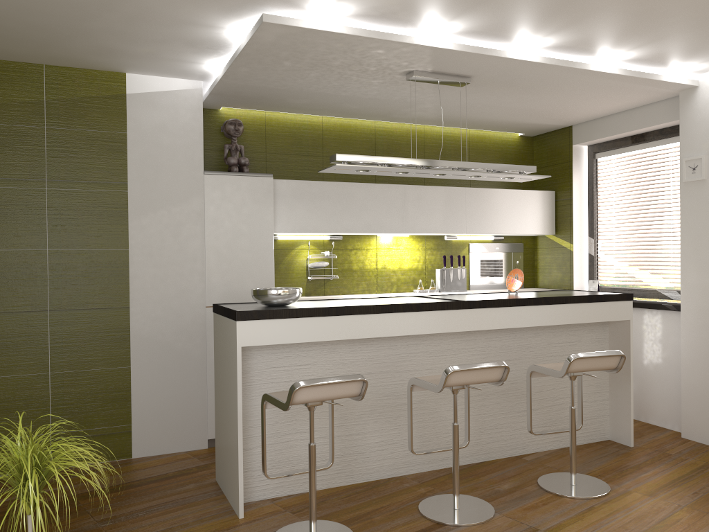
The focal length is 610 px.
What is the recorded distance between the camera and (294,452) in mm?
3693

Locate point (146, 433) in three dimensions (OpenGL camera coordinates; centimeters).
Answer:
(-150, -121, -444)

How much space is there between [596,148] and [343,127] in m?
2.42

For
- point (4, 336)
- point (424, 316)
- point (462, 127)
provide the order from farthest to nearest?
point (462, 127), point (4, 336), point (424, 316)

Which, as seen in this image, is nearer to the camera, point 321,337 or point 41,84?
point 321,337

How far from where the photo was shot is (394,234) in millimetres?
5622

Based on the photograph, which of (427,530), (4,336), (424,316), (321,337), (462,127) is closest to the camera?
(427,530)

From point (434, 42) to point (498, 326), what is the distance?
1833 millimetres

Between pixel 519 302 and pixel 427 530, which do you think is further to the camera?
pixel 519 302

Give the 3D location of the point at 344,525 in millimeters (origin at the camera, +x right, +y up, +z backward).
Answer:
(-53, -1363, -3228)

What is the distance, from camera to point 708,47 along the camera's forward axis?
3978mm

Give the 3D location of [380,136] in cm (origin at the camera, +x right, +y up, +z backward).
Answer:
(24, 121, -570)

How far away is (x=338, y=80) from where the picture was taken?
4306mm

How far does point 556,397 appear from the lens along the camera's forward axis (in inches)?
177

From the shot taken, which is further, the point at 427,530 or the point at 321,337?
the point at 321,337

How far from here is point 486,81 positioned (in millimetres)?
4383

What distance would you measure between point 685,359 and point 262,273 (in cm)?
332

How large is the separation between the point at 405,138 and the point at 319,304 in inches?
100

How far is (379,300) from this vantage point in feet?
13.6

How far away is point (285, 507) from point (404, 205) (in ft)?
9.33

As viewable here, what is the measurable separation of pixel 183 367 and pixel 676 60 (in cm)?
412

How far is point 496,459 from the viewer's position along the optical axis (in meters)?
4.28

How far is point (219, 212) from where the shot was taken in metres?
4.64
